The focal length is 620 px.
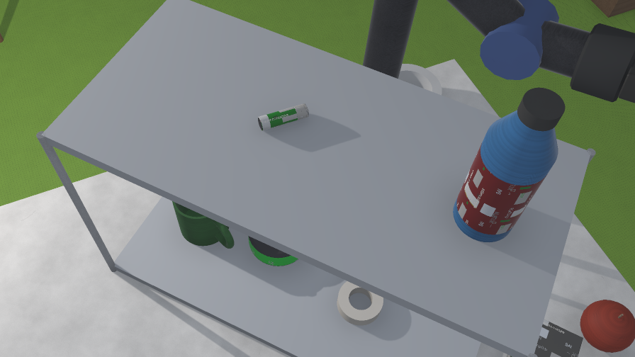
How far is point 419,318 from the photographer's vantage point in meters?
0.827

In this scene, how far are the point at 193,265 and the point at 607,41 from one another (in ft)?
1.903

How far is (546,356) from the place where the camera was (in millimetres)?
751

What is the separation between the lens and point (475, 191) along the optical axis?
0.516 meters

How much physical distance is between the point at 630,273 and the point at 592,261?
1.014 metres

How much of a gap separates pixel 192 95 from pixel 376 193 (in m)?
0.217

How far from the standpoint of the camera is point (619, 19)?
7.759 ft

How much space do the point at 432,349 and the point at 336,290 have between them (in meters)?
0.147

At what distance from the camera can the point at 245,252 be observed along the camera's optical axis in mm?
869

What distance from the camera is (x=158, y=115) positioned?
2.041 ft

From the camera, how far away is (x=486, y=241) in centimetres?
55.9

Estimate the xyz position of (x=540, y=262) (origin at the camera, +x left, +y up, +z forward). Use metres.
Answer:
(-0.199, -0.075, 0.551)

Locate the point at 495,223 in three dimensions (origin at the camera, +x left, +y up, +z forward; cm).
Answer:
(-15.3, -3.9, 53.0)

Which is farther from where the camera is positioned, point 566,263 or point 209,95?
point 566,263

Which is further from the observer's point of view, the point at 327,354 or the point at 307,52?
the point at 327,354

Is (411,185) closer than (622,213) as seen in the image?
Yes

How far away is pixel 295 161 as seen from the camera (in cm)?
59.8
